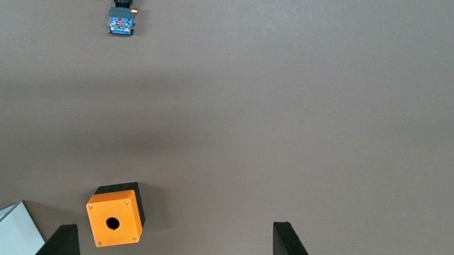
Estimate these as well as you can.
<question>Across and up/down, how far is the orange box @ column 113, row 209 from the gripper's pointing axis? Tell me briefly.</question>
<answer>You'd move 11.8 centimeters to the left and 13.8 centimeters down.</answer>
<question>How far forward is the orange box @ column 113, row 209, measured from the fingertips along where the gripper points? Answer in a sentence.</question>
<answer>Along where the gripper points, the separation between its tips and the orange box @ column 113, row 209 is 34.0 centimeters.</answer>
